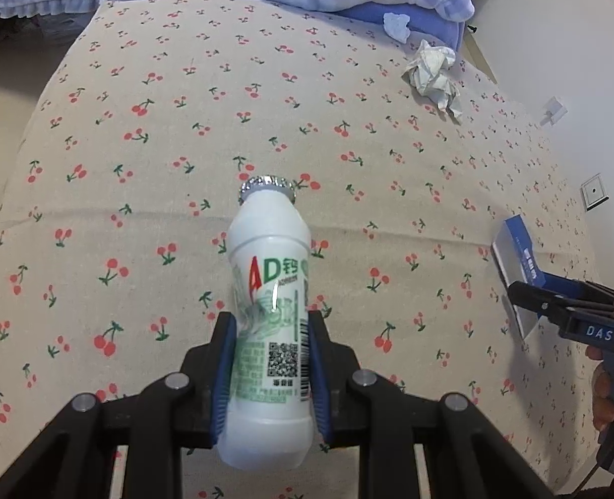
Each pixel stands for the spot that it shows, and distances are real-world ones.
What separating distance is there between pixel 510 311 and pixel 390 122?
195mm

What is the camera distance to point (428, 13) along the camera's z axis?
0.306 meters

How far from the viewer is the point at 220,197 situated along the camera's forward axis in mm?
175

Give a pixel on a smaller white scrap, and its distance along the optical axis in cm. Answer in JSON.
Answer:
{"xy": [397, 25], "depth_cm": 31.8}

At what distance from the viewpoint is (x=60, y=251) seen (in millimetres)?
134

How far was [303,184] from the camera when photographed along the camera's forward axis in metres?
0.197

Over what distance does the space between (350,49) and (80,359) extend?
0.364 metres

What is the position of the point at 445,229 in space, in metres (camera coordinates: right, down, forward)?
(0.109, -0.015, 0.226)

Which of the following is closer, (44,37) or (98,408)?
(98,408)

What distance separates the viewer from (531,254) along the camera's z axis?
0.730 ft

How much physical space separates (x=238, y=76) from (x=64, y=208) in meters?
0.167

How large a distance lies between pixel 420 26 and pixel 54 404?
53.2cm

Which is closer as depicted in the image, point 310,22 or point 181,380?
point 181,380

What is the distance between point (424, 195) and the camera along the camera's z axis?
0.232m

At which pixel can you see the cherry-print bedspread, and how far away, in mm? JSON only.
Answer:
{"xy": [161, 138], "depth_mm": 177}

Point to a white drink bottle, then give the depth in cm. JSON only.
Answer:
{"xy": [270, 325], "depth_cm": 10.2}

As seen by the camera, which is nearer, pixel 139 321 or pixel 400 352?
pixel 139 321

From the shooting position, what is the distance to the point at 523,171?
329 millimetres

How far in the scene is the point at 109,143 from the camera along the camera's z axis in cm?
16.6

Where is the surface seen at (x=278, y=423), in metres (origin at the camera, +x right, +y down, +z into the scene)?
(-0.008, 0.056, 0.088)
